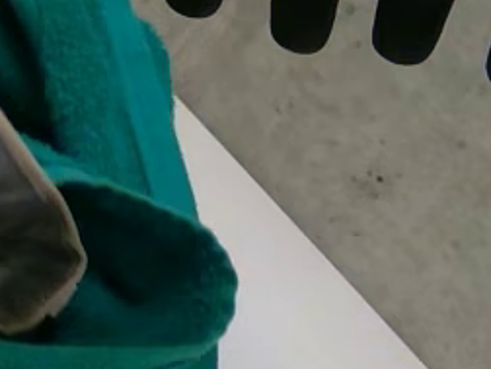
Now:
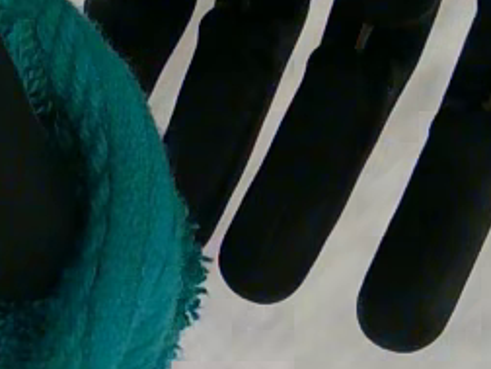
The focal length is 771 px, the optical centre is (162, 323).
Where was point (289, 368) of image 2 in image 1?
out of view
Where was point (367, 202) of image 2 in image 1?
out of view
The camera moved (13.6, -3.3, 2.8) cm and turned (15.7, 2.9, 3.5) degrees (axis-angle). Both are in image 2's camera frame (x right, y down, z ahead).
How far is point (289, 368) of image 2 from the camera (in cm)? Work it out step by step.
In image 1: out of view, so can't triangulate
Depth by eye ≈ 58.0 cm
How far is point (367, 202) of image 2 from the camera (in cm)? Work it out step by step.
In image 1: out of view, so can't triangulate
Depth by eye ≈ 55.2 cm
